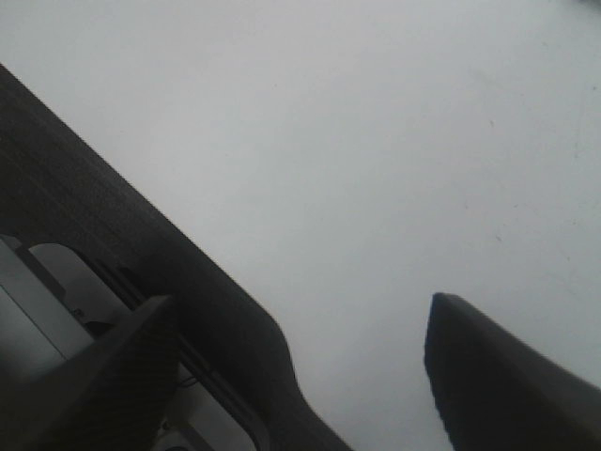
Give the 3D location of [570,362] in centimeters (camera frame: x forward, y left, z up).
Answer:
(29.3, -16.7, -9.6)

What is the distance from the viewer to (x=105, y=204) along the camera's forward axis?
96.5 centimetres

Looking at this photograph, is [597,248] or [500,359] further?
[597,248]

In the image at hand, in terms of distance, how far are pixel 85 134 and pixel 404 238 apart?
245 mm

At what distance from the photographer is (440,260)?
0.312m

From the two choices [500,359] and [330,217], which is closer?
[500,359]

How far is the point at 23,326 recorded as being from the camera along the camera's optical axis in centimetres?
49.2

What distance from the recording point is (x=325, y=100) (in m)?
0.344

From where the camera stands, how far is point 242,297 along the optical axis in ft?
1.052

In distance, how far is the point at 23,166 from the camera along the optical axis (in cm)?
100.2

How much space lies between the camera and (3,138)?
1016 mm

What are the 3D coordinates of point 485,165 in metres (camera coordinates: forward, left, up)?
(0.325, -0.127, 0.029)

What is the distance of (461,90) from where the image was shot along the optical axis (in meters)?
0.338

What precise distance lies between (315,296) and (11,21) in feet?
1.076

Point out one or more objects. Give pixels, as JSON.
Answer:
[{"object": "dark band", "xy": [113, 198]}]

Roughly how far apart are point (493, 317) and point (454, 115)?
140mm

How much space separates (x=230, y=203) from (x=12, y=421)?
0.268 metres
